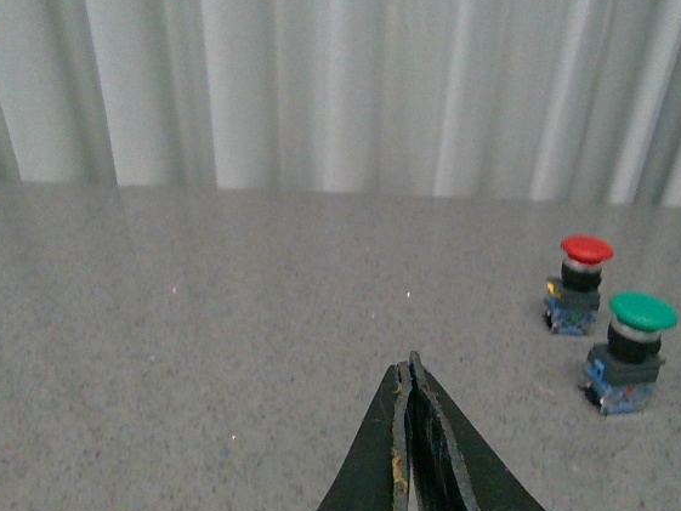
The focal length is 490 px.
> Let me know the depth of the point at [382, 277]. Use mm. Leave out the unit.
476
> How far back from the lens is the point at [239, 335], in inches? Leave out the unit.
15.1
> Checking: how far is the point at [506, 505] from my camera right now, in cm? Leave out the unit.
6.1
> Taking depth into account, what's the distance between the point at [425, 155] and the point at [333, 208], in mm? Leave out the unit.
152
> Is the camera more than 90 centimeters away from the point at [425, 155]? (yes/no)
No.
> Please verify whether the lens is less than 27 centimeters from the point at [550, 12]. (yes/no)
No.
